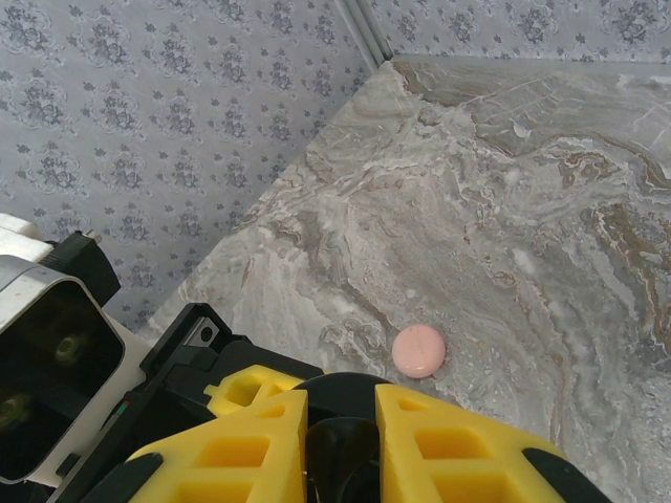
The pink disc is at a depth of 36.6 cm.
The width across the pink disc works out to 4.8 cm.
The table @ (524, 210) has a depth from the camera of 41.7 cm.
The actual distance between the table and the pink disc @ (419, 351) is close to 18.4 cm.
